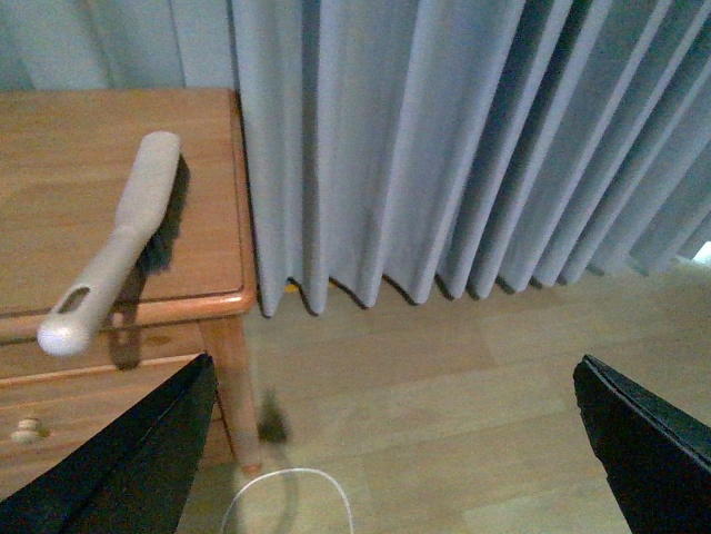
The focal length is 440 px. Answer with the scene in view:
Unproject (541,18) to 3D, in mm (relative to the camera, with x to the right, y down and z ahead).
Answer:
(280, -381, 659)

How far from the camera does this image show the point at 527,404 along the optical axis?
35.84 inches

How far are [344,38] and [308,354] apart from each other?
0.607 meters

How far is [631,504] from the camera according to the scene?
83mm

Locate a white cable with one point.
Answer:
(297,470)

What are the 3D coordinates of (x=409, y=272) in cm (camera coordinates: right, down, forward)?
(12.6, -0.1, 103.6)

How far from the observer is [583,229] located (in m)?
1.072

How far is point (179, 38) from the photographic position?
597mm

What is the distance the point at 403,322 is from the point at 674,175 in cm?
68.1

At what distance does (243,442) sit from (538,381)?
64.6cm

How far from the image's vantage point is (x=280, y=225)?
86.2 cm

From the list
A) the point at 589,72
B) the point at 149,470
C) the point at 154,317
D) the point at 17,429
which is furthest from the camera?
the point at 589,72

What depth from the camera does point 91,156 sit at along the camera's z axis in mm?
477

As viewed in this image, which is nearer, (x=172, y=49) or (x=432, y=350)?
(x=172, y=49)

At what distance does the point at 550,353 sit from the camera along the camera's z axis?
100.5 cm

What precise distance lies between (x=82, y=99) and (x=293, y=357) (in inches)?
23.34

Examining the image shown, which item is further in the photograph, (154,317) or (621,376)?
(154,317)

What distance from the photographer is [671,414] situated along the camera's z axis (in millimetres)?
78

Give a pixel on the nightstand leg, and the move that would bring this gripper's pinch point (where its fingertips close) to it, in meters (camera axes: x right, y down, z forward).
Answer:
(232, 389), offset (-0.147, 0.111, 0.401)
